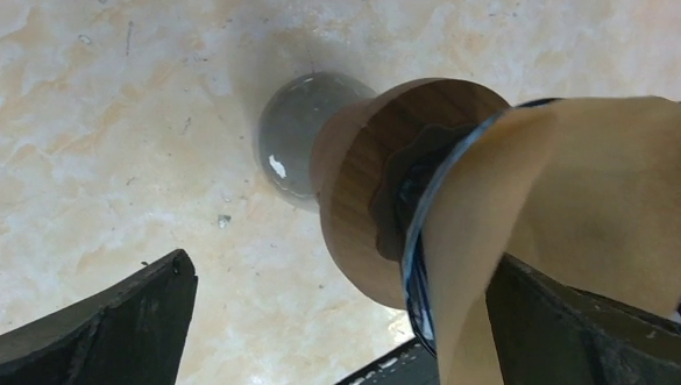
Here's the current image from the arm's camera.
The spot at pixel column 279, row 314 — depth (millimetres)?
358 millimetres
Camera distance of the spot at pixel column 291, row 211 (millimetres)?
340 millimetres
what is distance of the spot at pixel column 110, row 364 to the camera
Use millimetres.
93 millimetres
Could you check which is nearer to the camera, the spot at pixel column 228, row 119 or the spot at pixel column 459, row 27?
the spot at pixel column 228, row 119
Please tell me the depth of the spot at pixel column 456, row 248 as seen from the camera. Use millimetres.
136 millimetres
Please tell me the depth of the spot at pixel column 165, row 236 as seen from the camera. Use millimetres.
311 millimetres
